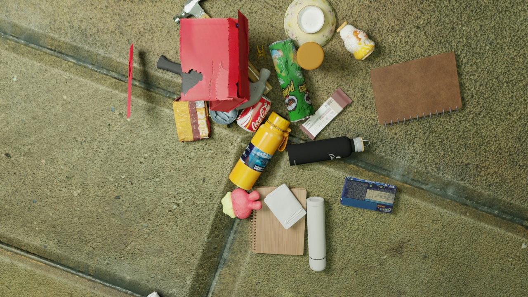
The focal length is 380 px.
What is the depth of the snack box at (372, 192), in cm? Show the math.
Edges: (342, 189), (394, 199)
Actual span ≈ 15.6 cm
Apparent span = √((394 − 342)² + (199 − 189)²) = 53 px
Depth = focal length × actual span ÷ apparent span = 380 × 15.6 ÷ 53 = 111.8 cm
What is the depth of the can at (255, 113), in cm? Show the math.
Edges: (265, 96), (243, 129)
Actual span ≈ 11.1 cm
Apparent span = √((265 − 243)² + (129 − 96)²) = 40 px
Depth = focal length × actual span ÷ apparent span = 380 × 11.1 ÷ 40 = 105.5 cm
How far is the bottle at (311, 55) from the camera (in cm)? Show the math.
Edges: (310, 41), (310, 70)
Actual span ≈ 7.4 cm
Apparent span = 70 − 41 = 29 px
Depth = focal length × actual span ÷ apparent span = 380 × 7.4 ÷ 29 = 97.0 cm
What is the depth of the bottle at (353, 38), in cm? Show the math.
Edges: (340, 25), (369, 55)
Actual span ≈ 11.1 cm
Apparent span = √((369 − 340)² + (55 − 25)²) = 42 px
Depth = focal length × actual span ÷ apparent span = 380 × 11.1 ÷ 42 = 100.4 cm
